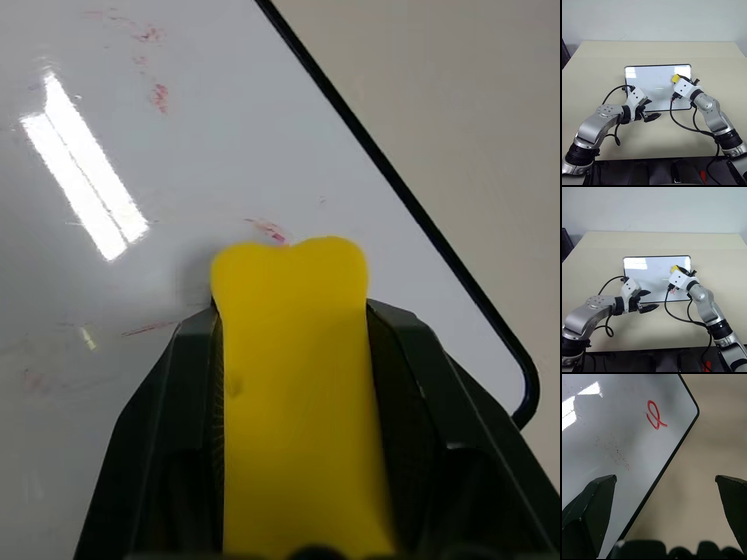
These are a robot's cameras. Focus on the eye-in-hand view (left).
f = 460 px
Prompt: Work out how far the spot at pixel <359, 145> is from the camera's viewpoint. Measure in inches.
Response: 4.9 inches.

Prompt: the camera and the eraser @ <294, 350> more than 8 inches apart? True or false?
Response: False.

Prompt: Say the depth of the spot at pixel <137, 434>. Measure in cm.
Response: 6.3 centimetres.

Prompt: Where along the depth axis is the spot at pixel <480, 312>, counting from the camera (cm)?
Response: 11.9 centimetres.

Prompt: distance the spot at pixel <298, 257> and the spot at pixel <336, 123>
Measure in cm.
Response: 4.6 centimetres.

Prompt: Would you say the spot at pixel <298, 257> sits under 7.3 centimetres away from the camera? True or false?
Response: False.

